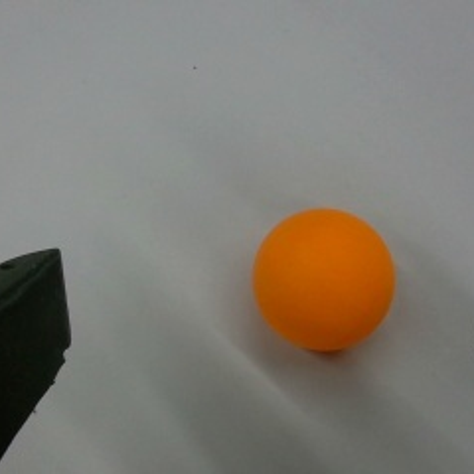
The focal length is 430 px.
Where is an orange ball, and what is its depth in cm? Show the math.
Position in the image: (324, 277)
Edge pixels: (253, 280), (394, 280)
Size in pixels = 394 - 253 = 141 px
Physical size: about 3.7 cm
Distance from the camera = focal length * physical size / size in pixels = 430 * 3.7 / 141 = 11.3 cm
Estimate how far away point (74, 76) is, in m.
0.180
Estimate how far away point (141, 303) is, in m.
0.139
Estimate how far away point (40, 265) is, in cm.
7.7
